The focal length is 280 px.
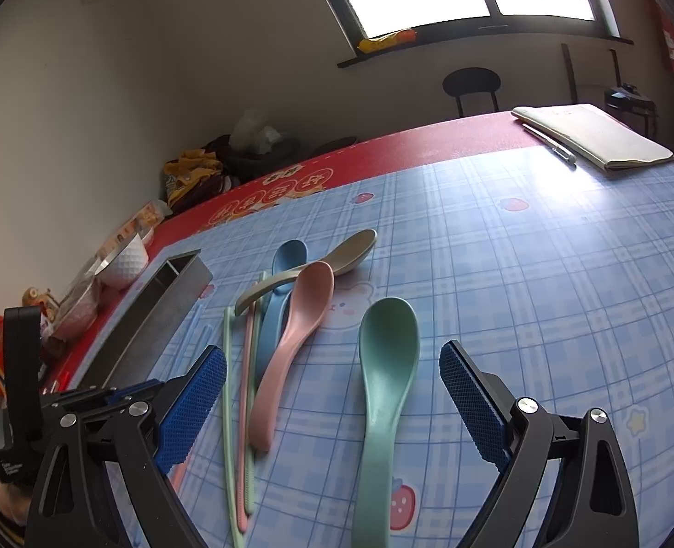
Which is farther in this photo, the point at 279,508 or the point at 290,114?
the point at 290,114

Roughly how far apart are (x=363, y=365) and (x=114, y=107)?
1319 millimetres

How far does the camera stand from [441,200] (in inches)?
10.69

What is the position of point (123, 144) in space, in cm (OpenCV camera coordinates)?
(-84.7, -51.7, 80.9)

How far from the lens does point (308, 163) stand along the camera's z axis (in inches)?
22.17

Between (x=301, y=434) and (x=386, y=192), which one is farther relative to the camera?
(x=386, y=192)

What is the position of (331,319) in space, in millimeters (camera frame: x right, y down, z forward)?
(-4, 34, 210)

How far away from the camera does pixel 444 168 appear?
0.321 metres

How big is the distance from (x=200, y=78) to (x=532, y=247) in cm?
156.3

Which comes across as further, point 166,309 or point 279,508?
point 166,309

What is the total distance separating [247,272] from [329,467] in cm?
24.0

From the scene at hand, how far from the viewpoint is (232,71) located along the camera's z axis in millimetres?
1041

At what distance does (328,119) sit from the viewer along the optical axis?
1.148 meters

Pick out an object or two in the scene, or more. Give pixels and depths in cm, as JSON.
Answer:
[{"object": "pen", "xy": [551, 144], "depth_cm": 26.0}, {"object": "green spoon", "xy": [386, 382], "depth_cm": 14.3}]

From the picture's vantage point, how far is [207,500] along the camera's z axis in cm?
12.5

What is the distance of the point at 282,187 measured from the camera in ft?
1.673

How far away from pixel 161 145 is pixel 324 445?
4.360 feet

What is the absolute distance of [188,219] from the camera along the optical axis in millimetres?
661
